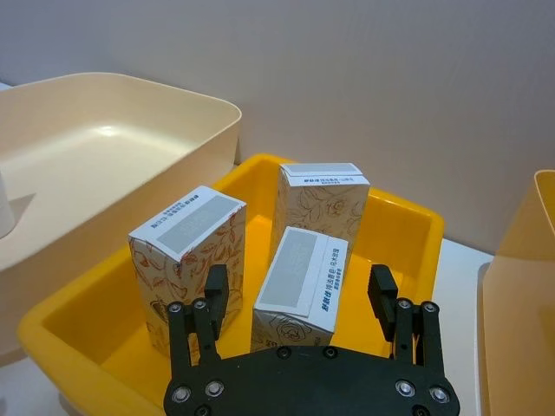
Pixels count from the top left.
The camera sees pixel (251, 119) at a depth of 41.9 cm.
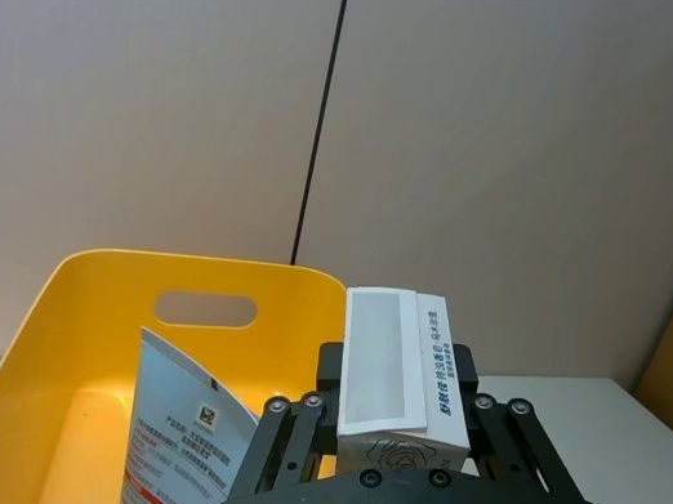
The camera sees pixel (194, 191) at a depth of 40.1 cm.
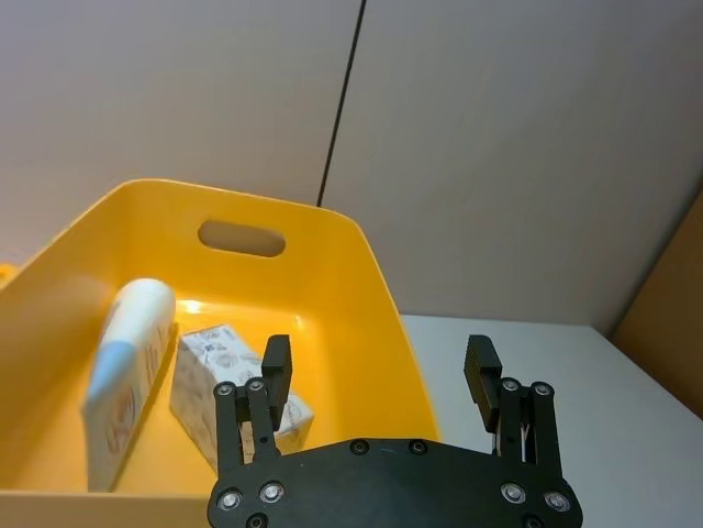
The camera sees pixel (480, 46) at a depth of 38.1 cm.
